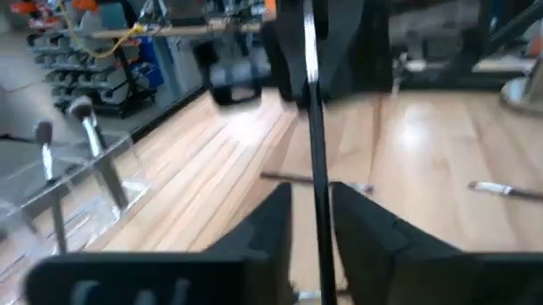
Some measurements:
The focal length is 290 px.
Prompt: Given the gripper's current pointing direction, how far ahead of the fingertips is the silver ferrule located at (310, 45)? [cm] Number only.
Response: 5.7

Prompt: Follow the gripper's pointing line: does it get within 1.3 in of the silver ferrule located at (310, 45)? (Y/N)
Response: N

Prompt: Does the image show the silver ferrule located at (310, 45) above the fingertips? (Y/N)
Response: Y

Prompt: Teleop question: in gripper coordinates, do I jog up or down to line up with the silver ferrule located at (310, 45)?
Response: up

